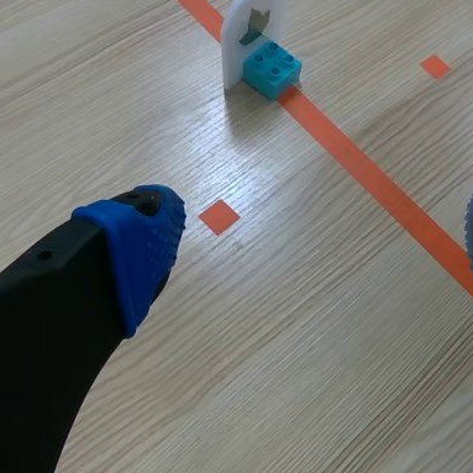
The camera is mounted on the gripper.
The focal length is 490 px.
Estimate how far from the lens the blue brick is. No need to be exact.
35 cm.

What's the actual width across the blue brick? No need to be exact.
4 cm.

